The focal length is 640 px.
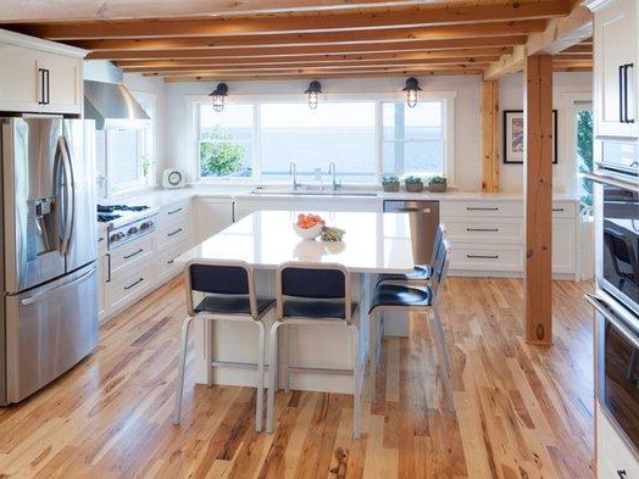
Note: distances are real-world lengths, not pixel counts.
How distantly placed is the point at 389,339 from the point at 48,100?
293cm

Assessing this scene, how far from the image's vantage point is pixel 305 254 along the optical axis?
355cm

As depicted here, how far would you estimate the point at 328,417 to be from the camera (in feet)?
11.5

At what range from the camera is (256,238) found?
415 cm

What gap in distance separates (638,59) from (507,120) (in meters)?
5.63

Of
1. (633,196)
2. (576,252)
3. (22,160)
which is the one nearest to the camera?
(633,196)

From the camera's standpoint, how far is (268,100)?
26.1ft

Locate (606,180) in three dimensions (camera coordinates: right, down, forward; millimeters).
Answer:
(1087, -222, 2444)

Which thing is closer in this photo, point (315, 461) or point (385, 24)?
point (315, 461)

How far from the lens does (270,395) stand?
3.29m

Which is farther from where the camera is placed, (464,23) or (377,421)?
(464,23)

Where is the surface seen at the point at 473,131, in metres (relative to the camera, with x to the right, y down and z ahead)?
(1.82, -1.28, 7.62)

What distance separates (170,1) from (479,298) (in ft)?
13.8

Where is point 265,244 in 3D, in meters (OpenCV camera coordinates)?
(-0.33, 0.03, 3.92)

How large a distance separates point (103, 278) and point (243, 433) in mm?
2393

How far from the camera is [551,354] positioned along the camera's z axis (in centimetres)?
460

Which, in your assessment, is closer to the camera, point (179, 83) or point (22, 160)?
point (22, 160)

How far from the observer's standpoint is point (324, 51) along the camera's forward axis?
5255mm

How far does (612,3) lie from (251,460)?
8.20ft

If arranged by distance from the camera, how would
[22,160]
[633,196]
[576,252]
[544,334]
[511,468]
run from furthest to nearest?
[576,252] → [544,334] → [22,160] → [511,468] → [633,196]

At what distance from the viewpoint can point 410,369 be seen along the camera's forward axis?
4269mm

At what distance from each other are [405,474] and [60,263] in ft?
8.03

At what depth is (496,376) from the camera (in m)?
4.16
